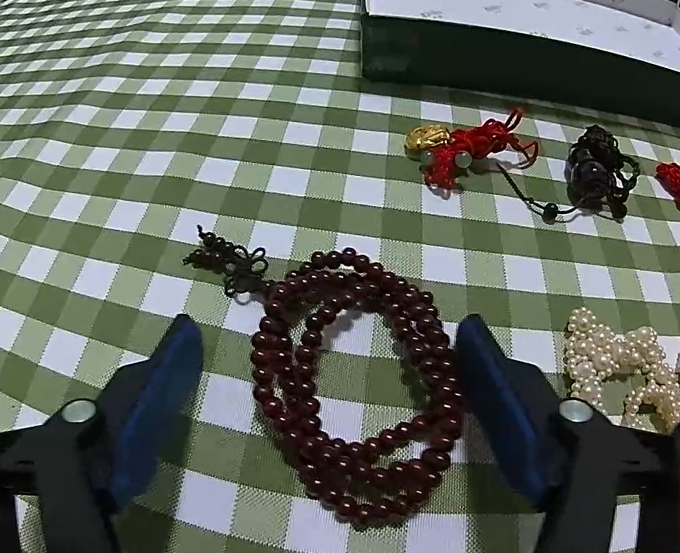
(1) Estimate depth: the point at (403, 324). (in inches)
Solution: 4.9 in
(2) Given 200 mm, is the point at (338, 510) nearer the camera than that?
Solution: yes
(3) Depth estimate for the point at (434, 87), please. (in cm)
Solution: 20.0 cm
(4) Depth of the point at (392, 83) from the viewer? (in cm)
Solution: 20.1 cm
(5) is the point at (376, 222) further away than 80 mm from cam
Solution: yes
